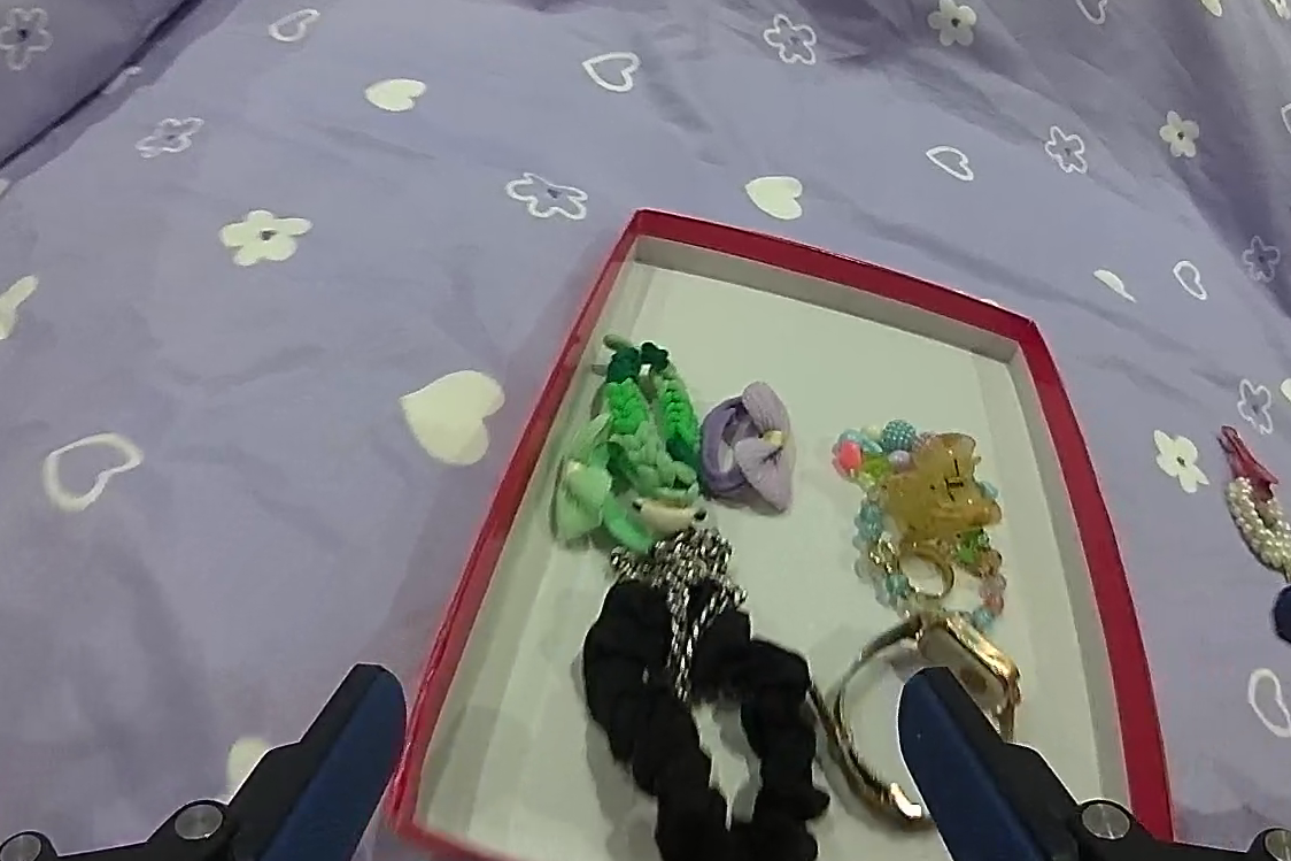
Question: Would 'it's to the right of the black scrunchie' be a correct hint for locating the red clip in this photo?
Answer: yes

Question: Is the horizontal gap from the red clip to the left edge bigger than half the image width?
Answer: yes

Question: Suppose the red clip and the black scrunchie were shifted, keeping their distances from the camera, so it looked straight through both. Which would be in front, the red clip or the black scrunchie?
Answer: the black scrunchie

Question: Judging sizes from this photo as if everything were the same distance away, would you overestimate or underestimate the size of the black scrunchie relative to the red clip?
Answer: overestimate

